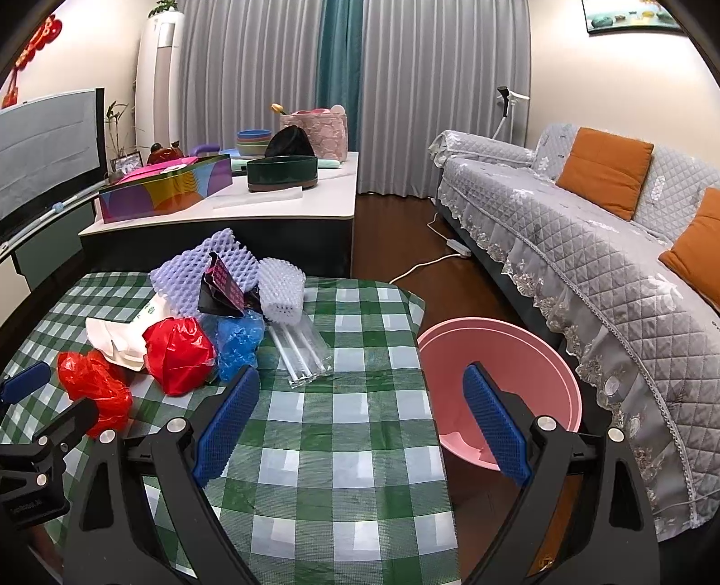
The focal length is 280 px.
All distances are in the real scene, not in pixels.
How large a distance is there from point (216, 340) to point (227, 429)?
19.5cm

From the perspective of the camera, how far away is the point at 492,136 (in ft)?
6.049

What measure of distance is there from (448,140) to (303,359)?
1.637 m

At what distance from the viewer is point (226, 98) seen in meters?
1.638

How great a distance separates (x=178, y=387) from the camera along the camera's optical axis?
21.7cm

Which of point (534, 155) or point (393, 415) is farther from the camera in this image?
point (534, 155)

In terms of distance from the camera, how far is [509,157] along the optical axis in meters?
1.464

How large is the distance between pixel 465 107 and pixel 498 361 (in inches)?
84.99

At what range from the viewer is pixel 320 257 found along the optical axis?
0.393m

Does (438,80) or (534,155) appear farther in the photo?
(438,80)

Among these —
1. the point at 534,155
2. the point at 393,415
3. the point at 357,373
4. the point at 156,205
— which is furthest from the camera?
the point at 534,155

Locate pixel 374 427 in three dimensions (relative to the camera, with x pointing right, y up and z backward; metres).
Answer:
(0.013, -0.114, -0.215)

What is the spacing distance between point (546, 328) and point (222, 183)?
879mm

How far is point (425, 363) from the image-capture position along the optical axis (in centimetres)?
38.3

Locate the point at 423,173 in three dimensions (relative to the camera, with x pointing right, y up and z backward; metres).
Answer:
(0.512, 0.960, -2.068)

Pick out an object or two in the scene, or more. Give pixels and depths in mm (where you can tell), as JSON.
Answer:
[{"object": "pink bin", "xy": [501, 382]}, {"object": "wooden floor", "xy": [435, 269], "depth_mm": 1127}, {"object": "clear plastic packet", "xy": [300, 351]}, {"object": "grey sofa", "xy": [587, 233], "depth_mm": 465}]

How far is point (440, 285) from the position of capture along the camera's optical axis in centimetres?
102.7

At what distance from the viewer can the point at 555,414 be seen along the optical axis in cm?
29.2
